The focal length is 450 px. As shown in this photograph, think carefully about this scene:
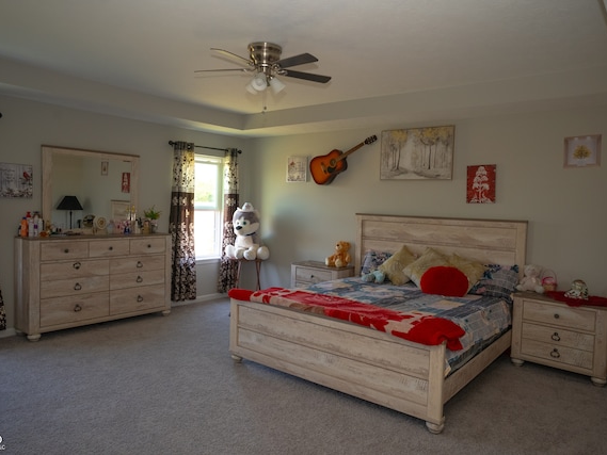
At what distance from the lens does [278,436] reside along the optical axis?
2615 millimetres

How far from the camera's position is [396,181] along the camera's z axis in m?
4.92

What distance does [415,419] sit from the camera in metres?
2.84

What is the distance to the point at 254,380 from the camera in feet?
11.1

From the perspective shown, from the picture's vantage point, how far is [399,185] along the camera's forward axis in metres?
4.90

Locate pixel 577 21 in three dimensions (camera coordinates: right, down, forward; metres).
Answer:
(1.54, -1.16, 2.50)

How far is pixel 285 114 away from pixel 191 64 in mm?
1749

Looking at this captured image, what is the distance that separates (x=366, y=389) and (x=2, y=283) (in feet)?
11.6

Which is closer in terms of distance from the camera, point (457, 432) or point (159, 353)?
point (457, 432)

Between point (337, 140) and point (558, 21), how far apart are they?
9.93 ft

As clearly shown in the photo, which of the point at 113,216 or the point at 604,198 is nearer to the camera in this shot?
the point at 604,198

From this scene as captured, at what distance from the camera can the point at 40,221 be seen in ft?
14.4

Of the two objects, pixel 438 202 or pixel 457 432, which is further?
pixel 438 202

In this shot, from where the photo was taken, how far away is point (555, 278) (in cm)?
387

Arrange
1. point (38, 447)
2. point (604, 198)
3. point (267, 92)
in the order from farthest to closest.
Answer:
point (267, 92) > point (604, 198) > point (38, 447)

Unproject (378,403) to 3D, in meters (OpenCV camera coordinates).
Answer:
(0.48, 1.14, 2.89)

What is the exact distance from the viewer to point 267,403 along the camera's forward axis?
3.03 metres

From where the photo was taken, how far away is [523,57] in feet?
10.3

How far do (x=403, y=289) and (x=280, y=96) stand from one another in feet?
7.43

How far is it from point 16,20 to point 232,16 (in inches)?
54.9

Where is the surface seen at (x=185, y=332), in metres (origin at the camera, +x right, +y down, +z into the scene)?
(-1.19, 1.06, 4.56)

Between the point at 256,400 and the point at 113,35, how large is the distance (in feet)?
8.64

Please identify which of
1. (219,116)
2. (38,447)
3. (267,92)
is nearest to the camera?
(38,447)
